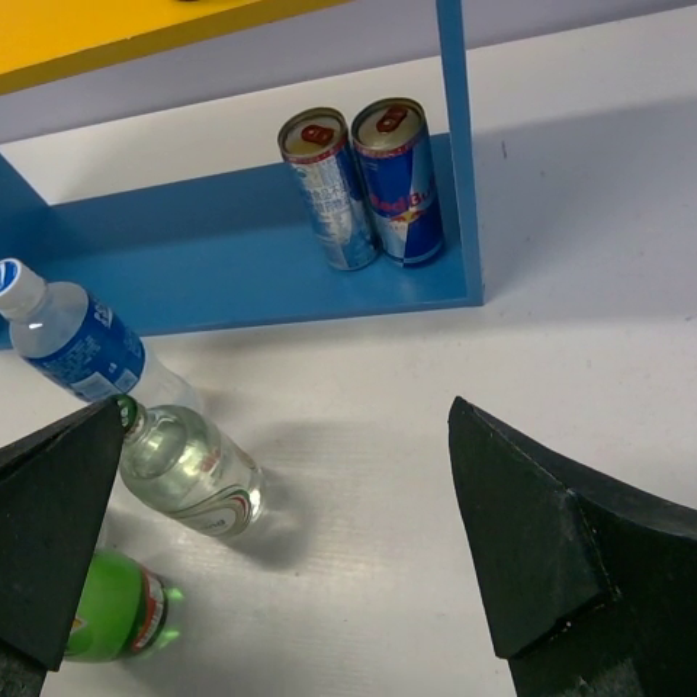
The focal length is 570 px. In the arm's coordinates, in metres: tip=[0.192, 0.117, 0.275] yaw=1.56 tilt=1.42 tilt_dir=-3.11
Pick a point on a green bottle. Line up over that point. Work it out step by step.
Green bottle: at (121, 616)
Going straight down, the gripper lands at: (425, 579)
Offset right in the image: about -0.184 m
Offset up in the image: about -0.023 m
Image right, in the arm's axes = (cos(yaw), sin(yaw)) = (cos(1.56), sin(1.56)) = (0.011, 1.000)
Image up, in the arm's axes = (-sin(yaw), cos(yaw)) = (-1.000, 0.011)
Move = offset right * image right + offset up * image up = -0.184 * (0.011, 1.000) + (-0.023) * (-1.000, 0.011) = (0.021, -0.184) m
Goal = tip + move = (0.192, 0.117) + (0.021, -0.184) = (0.213, -0.067) m
Distance to move = sqrt(0.021^2 + (-0.184)^2) = 0.185 m
Lined up to begin with (within 0.02 m)? 0.185 >= 0.02, so no
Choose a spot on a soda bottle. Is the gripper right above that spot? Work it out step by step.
Soda bottle: at (182, 465)
Going straight down, the gripper lands at: (425, 579)
Offset right in the image: about -0.119 m
Offset up in the image: about 0.050 m
Image right, in the arm's axes = (cos(yaw), sin(yaw)) = (cos(1.56), sin(1.56)) = (0.011, 1.000)
Image up, in the arm's axes = (-sin(yaw), cos(yaw)) = (-1.000, 0.011)
Move = offset right * image right + offset up * image up = -0.119 * (0.011, 1.000) + 0.050 * (-1.000, 0.011) = (-0.051, -0.118) m
Goal = tip + move = (0.192, 0.117) + (-0.051, -0.118) = (0.141, -0.001) m
Distance to move = sqrt((-0.051)^2 + (-0.118)^2) = 0.129 m
Lined up (within 0.02 m)? 0.129 >= 0.02, so no
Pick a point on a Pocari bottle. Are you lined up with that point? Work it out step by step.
Pocari bottle: at (66, 333)
Going straight down, the gripper lands at: (425, 579)
Offset right in the image: about -0.185 m
Offset up in the image: about 0.128 m
Image right, in the arm's axes = (cos(yaw), sin(yaw)) = (cos(1.56), sin(1.56)) = (0.011, 1.000)
Image up, in the arm's axes = (-sin(yaw), cos(yaw)) = (-1.000, 0.011)
Move = offset right * image right + offset up * image up = -0.185 * (0.011, 1.000) + 0.128 * (-1.000, 0.011) = (-0.130, -0.184) m
Goal = tip + move = (0.192, 0.117) + (-0.130, -0.184) = (0.062, -0.067) m
Distance to move = sqrt((-0.130)^2 + (-0.184)^2) = 0.225 m
Lined up (within 0.02 m)? 0.225 >= 0.02, so no
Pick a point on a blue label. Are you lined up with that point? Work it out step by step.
Blue label: at (102, 362)
Going straight down, the gripper lands at: (425, 579)
Offset right in the image: about -0.180 m
Offset up in the image: about 0.124 m
Image right, in the arm's axes = (cos(yaw), sin(yaw)) = (cos(1.56), sin(1.56)) = (0.011, 1.000)
Image up, in the arm's axes = (-sin(yaw), cos(yaw)) = (-1.000, 0.011)
Move = offset right * image right + offset up * image up = -0.180 * (0.011, 1.000) + 0.124 * (-1.000, 0.011) = (-0.126, -0.179) m
Goal = tip + move = (0.192, 0.117) + (-0.126, -0.179) = (0.066, -0.062) m
Distance to move = sqrt((-0.126)^2 + (-0.179)^2) = 0.219 m
Lined up (within 0.02 m)? 0.219 >= 0.02, so no
